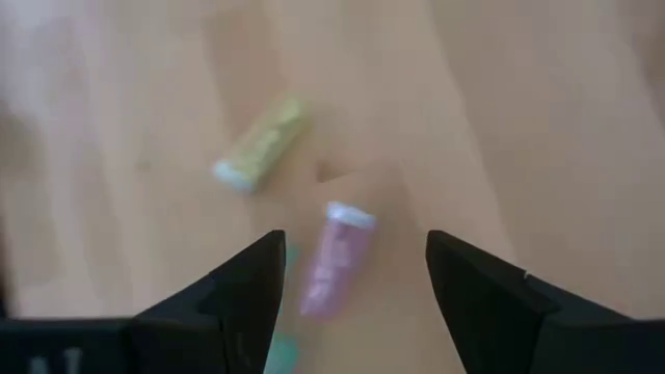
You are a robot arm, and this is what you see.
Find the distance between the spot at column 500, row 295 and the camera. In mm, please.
71
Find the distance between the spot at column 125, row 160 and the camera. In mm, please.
235
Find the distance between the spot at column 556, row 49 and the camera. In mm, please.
189
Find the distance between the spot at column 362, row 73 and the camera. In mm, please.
209
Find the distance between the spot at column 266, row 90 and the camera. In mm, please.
219
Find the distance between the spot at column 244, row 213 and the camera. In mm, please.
216
